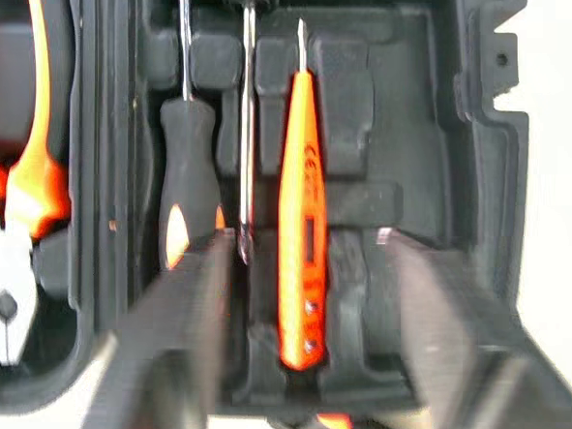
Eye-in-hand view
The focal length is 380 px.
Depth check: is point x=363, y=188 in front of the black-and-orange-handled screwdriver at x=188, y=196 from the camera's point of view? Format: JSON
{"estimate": false}
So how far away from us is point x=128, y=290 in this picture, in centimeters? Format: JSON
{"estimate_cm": 13}
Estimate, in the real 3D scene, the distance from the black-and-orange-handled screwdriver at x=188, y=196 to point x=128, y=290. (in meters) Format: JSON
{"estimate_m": 0.04}
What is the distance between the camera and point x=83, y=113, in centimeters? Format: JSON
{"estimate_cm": 13}
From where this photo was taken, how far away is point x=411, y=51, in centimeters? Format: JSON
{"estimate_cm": 15}
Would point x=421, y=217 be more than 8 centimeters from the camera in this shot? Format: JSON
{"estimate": true}
